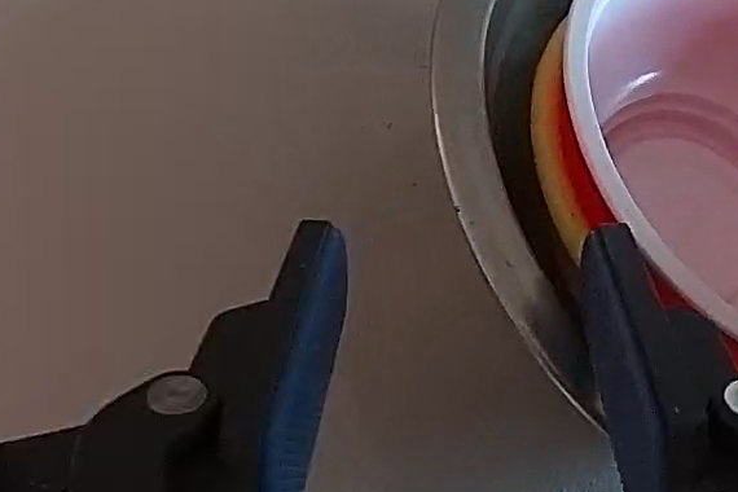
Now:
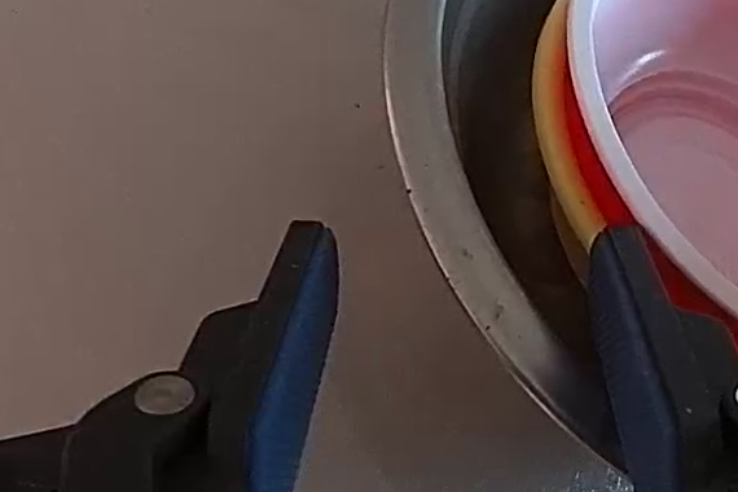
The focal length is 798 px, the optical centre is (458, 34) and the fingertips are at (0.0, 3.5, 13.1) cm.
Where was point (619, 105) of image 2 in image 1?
[613, 124]
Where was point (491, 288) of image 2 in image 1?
[530, 298]
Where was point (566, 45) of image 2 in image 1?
[562, 66]
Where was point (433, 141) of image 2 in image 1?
[478, 163]
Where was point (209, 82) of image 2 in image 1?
[236, 96]
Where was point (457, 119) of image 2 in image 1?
[497, 143]
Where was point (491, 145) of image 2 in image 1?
[519, 166]
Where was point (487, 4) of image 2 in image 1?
[518, 35]
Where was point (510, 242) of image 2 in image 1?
[540, 256]
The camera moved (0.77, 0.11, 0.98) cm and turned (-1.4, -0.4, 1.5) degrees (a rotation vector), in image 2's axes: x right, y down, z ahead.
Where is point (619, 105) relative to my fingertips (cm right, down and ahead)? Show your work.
Same point in image 1: (613, 124)
Lens distortion: small
Corrected for the turn = (613, 124) rotated by (1.4, 0.4, -1.5) degrees = (620, 100)
Parallax in y = 100 - 105 = -5 px, too small to triangulate
Depth ≈ 18.8 cm
Right of the camera = (x - centre x) × depth / focal length = (619 - 458) × 18.8 / 798 = 3.8 cm
Down from the camera = (y - centre y) × depth / focal length = (105 - 34) × 18.8 / 798 = 1.7 cm
From the fingertips = (right, down, depth) - fingertips = (3.8, 1.7, 18.8) - (0.0, 3.5, 13.1) = (3.8, -1.8, 5.7) cm
Between the fingers? no
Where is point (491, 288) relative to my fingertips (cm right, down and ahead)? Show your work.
Same point in image 1: (530, 298)
Lens distortion: small
Corrected for the turn = (530, 298) rotated by (1.4, 0.4, -1.5) degrees = (542, 275)
Parallax in x = 542 - 491 = 51 px
Pixels from centre = 542 - 458 = 84 px
Depth = (focal length × move right - pixels from centre × move ahead) / parallax = (798 × 0.77 - 84 × 0.98) / 51 = (614.46 - 82.32) / 51 = 532.14 / 51 = 10.4 cm
Right of the camera = (x - centre x) × depth / focal length = (491 - 458) × 10.4 / 798 = 0.4 cm
Down from the camera = (y - centre y) × depth / focal length = (288 - 34) × 10.4 / 798 = 3.3 cm
From the fingertips = (right, down, depth) - fingertips = (0.4, 3.3, 10.4) - (0.0, 3.5, 13.1) = (0.4, -0.2, -2.7) cm
Between the fingers? maybe
